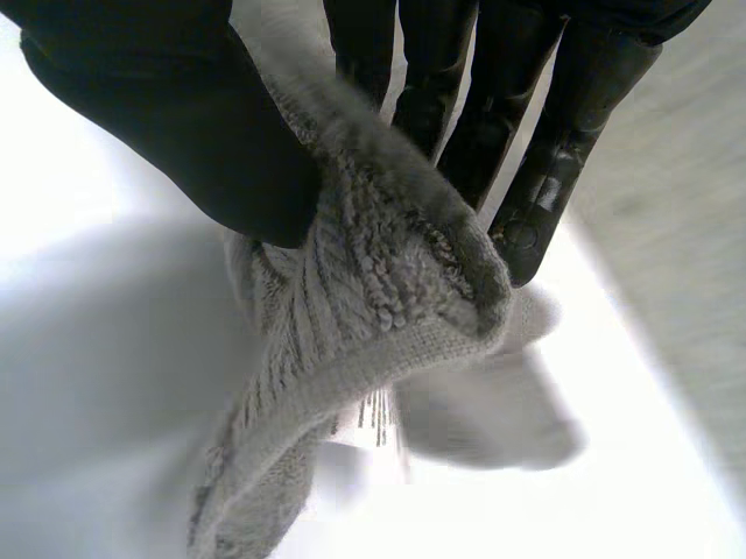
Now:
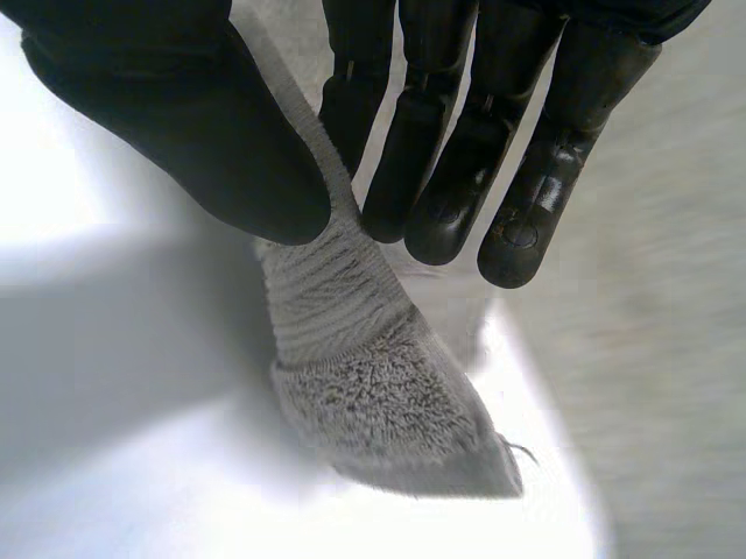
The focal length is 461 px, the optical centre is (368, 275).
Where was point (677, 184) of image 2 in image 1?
out of view
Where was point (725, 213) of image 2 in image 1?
out of view
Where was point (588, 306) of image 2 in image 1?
out of view
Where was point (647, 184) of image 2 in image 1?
out of view
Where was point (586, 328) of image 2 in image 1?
out of view
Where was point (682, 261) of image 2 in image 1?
out of view
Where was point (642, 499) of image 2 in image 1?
out of view
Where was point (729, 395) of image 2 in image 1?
out of view
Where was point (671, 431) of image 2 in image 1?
out of view
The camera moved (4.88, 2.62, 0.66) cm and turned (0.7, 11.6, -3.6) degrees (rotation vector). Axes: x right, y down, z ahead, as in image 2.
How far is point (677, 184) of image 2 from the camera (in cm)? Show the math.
Match in image 1: out of view, so can't triangulate
Depth ≈ 52.0 cm
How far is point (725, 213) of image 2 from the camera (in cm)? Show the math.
Match in image 1: out of view, so can't triangulate
Depth ≈ 50.1 cm
